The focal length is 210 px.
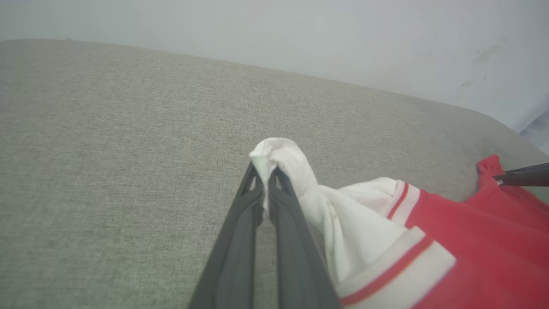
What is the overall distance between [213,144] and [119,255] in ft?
0.346

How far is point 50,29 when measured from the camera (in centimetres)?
44.1

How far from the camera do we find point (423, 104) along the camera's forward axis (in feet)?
1.282

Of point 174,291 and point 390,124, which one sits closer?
point 174,291

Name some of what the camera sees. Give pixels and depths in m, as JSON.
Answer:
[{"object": "plain pale wall", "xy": [300, 34], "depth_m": 0.507}]

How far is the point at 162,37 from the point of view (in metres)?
0.477

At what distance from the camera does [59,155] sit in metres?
0.150

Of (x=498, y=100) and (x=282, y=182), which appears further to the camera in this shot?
(x=498, y=100)

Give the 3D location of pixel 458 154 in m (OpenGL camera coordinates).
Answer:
(0.253, -0.011, -0.279)

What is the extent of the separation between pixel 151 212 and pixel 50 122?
132 mm

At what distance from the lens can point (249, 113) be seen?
0.793 ft

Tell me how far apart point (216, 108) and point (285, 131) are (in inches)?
3.20

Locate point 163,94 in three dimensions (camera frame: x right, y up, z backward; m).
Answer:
(-0.124, 0.059, -0.236)

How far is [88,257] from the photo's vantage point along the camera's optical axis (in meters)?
0.111

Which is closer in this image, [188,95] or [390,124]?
[188,95]

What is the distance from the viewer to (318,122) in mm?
259

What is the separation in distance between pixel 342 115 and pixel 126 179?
253 mm

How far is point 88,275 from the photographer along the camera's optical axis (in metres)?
0.106
